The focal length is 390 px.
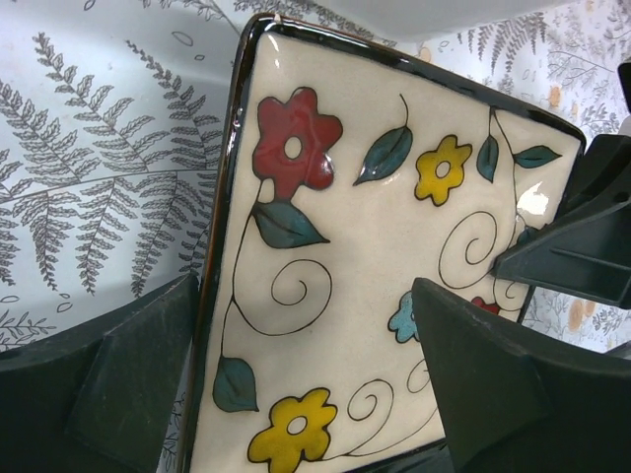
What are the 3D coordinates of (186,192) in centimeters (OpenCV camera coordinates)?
(-5.2, -2.0, 16.6)

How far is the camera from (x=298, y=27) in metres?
0.125

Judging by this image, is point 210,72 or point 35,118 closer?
point 35,118

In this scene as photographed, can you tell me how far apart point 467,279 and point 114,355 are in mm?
186

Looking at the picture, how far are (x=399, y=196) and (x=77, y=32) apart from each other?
0.140m

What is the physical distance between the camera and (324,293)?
167mm

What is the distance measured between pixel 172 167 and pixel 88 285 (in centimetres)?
5.7

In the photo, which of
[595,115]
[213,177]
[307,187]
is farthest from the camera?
[595,115]

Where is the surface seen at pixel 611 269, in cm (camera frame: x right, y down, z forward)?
(18.4, 1.8, 23.1)

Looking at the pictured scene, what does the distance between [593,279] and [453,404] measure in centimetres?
18.7

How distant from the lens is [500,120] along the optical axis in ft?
0.607

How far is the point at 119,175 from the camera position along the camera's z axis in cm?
15.0

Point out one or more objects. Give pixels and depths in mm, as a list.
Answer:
- plate (394,247): 179 mm

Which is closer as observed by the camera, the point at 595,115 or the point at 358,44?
the point at 358,44

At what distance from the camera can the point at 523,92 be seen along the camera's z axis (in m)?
0.314

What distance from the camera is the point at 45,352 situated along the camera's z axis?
0.075m

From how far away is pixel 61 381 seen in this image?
6.8 centimetres

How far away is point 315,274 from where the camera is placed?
0.529 ft
